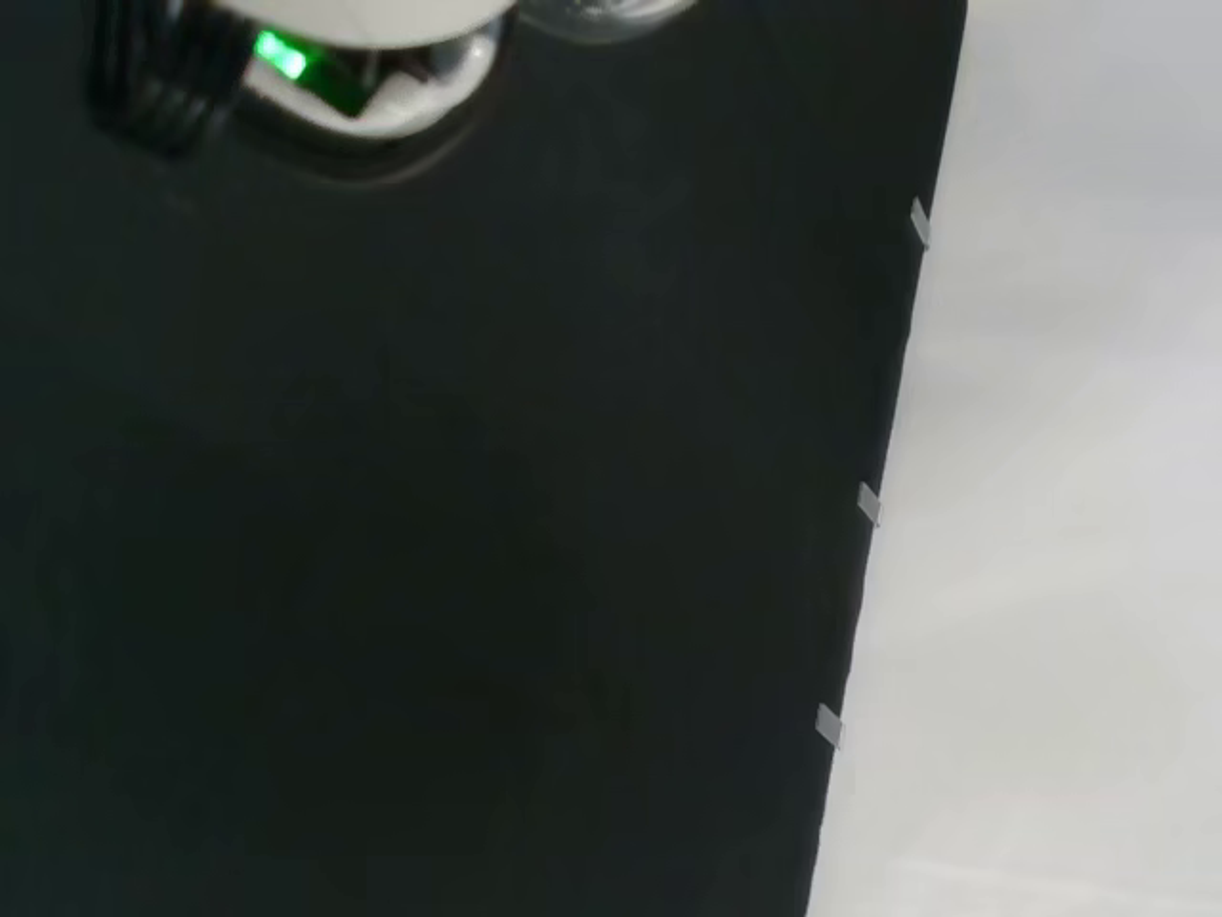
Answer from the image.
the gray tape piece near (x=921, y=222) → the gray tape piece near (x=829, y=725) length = 42 cm
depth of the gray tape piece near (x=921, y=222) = 95 cm
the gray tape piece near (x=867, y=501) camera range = 86 cm
